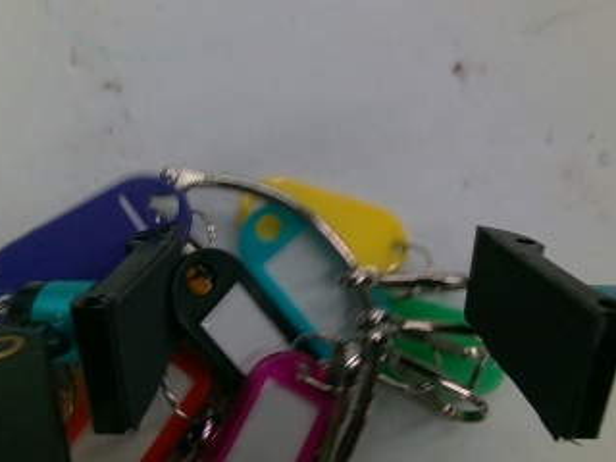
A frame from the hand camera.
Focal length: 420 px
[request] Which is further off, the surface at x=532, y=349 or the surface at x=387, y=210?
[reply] surface at x=387, y=210
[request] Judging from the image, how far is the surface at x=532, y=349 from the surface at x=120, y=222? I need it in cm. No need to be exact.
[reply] 9
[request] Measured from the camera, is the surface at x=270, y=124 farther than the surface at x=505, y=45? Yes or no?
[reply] no
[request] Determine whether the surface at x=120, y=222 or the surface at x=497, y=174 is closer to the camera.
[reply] surface at x=120, y=222
